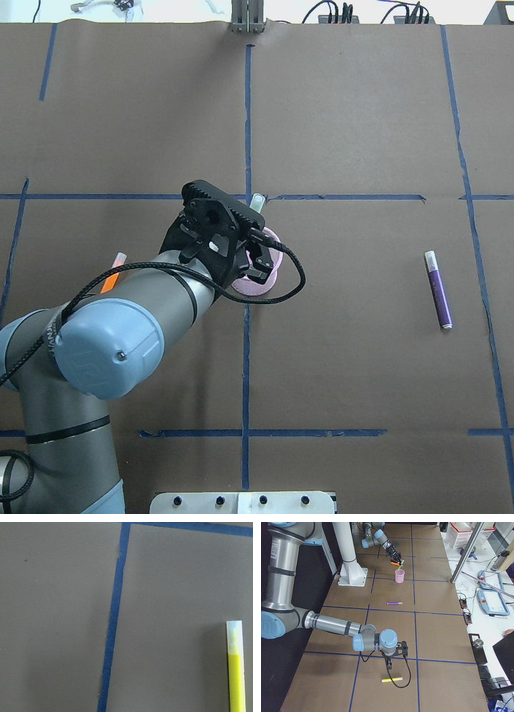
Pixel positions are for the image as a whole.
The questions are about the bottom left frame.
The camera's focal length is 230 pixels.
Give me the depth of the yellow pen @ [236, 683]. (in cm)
25 centimeters.
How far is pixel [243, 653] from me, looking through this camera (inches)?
Around 10 inches.
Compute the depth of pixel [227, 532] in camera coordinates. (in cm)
Depth: 26 centimeters.
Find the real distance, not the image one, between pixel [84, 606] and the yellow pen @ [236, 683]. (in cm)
Around 19 centimeters, point to point.
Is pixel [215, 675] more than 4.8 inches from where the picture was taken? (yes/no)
Yes.
